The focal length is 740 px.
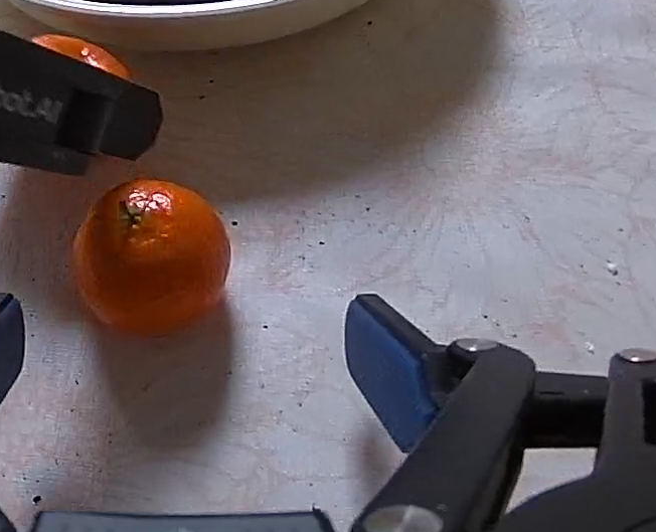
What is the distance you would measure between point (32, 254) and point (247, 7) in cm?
9.0

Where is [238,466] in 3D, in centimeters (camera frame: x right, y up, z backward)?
(-1.9, -4.6, -16.8)

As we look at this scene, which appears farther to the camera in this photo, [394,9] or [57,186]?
[394,9]

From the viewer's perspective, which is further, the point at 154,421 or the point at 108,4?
the point at 108,4

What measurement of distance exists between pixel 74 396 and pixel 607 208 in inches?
6.02

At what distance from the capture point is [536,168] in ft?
0.704

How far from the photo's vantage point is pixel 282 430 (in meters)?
0.173

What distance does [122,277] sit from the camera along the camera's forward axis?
0.163 metres

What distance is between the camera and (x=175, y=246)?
6.49 inches

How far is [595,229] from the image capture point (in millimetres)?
204

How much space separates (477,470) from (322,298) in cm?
11.9

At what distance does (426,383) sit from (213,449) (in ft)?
0.261

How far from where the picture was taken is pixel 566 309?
7.54 inches

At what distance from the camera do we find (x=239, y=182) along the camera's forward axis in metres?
0.209

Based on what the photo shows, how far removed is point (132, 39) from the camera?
0.208 metres

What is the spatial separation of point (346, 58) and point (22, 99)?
5.86 inches

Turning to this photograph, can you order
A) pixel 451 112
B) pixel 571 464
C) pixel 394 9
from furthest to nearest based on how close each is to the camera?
1. pixel 394 9
2. pixel 451 112
3. pixel 571 464

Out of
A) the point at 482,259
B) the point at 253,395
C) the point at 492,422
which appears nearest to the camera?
the point at 492,422

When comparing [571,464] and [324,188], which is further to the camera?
[324,188]

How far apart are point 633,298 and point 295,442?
0.319 ft

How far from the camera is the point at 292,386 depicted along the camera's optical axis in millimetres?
179

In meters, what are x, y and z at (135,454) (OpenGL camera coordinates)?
(-0.043, -0.045, -0.168)

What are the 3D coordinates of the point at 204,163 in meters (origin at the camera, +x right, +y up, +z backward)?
(-0.035, 0.029, -0.211)
